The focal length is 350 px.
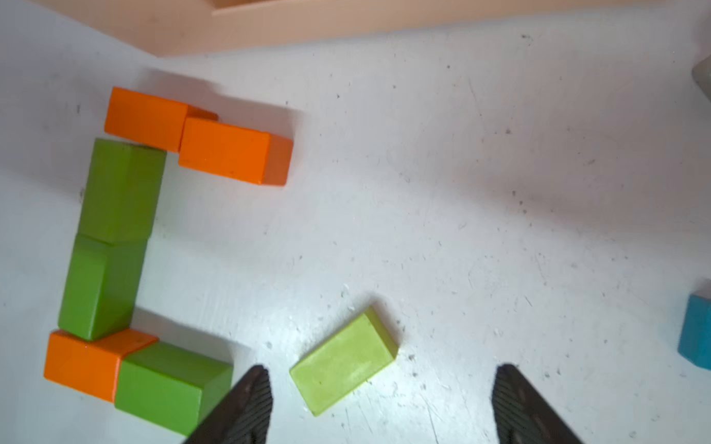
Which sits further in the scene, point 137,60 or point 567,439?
point 137,60

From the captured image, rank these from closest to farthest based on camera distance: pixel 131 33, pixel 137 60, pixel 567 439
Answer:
pixel 567 439 → pixel 131 33 → pixel 137 60

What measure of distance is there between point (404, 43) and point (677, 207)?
17.3 cm

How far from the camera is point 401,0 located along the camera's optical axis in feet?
0.564

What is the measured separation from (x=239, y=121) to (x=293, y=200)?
0.064m

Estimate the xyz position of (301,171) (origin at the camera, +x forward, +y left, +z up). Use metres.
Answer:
(0.228, 0.035, 0.032)

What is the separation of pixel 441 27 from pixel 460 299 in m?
0.153

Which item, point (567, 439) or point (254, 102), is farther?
point (254, 102)

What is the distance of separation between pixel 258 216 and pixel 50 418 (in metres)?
0.224

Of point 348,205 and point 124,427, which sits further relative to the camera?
point 124,427

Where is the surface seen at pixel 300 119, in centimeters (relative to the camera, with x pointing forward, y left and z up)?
(22.6, 3.5, 6.4)

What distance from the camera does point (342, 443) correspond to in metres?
0.229

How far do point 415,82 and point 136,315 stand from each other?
0.247 meters

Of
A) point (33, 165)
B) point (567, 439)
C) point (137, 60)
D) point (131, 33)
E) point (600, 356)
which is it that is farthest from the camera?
point (33, 165)

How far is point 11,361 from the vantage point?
307mm

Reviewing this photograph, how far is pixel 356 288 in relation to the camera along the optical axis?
221mm

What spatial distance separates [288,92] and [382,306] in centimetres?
14.2

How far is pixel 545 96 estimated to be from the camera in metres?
0.182

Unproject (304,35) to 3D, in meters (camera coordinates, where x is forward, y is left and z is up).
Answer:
(0.212, 0.032, 0.110)

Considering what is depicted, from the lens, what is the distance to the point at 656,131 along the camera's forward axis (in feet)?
0.548

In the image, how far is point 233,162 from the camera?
0.686 feet

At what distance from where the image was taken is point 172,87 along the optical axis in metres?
0.255

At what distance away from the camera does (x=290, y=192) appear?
0.759 ft
